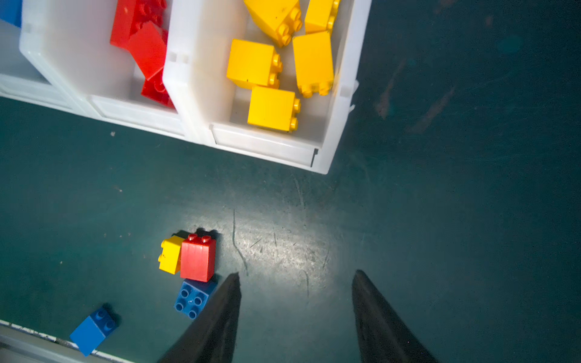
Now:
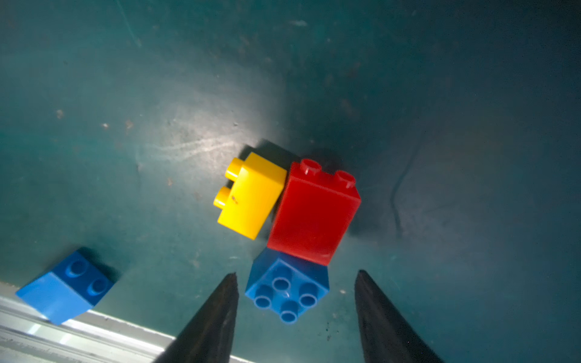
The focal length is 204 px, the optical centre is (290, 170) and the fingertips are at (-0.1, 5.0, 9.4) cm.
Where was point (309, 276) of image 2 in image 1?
[199, 289]
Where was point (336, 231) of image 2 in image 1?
[205, 263]
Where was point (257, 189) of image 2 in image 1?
[171, 249]
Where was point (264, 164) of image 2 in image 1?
[176, 239]
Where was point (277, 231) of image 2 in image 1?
[182, 268]
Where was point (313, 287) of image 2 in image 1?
[201, 294]
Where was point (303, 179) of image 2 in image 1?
[187, 242]
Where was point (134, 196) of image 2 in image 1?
[129, 266]
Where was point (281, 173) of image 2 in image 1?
[182, 241]
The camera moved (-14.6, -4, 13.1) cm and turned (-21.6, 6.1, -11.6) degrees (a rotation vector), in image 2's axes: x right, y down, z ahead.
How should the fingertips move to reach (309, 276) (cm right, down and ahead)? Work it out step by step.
In image 1: (199, 289)
Lens distortion: small
Corrected for the turn = (199, 289) rotated by (21.6, -6.1, 11.6) degrees = (170, 185)
Parallax in x = 170 − 309 = -139 px
Pixels from centre = 170 − 290 = -120 px
Depth = (focal length × move right − pixels from centre × move ahead) / parallax = (204 × (-14.6) − (-120) × 13.1) / (-139) = (-2978.4 − (-1572)) / (-139) = -1406.4 / (-139) = 10.1 cm
Right of the camera ≈ 0.9 cm
Down from the camera ≈ 5.0 cm
From the fingertips = (right, down, depth) − fingertips = (0.9, 5.0, 10.1) − (-0.1, 5.0, 9.4) = (1.0, 0.0, 0.7) cm
Between the fingers? maybe
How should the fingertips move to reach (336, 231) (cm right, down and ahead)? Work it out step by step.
In image 1: (205, 263)
Lens distortion: small
Corrected for the turn = (205, 263) rotated by (21.6, -6.1, 11.6) degrees = (177, 163)
Parallax in x = 177 − 336 = -159 px
Pixels from centre = 177 − 290 = -113 px
Depth = (focal length × move right − pixels from centre × move ahead) / parallax = (204 × (-14.6) − (-113) × 13.1) / (-159) = (-2978.4 − (-1480.3)) / (-159) = -1498.1 / (-159) = 9.4 cm
Right of the camera = (x − centre x) × depth / focal length = (336 − 290) × 9.4 / 204 = 2.1 cm
Down from the camera = (y − centre y) × depth / focal length = (231 − 170) × 9.4 / 204 = 2.8 cm
From the fingertips = (right, down, depth) − fingertips = (2.1, 2.8, 9.4) − (-0.1, 5.0, 9.4) = (2.2, -2.2, 0.0) cm
Between the fingers? no
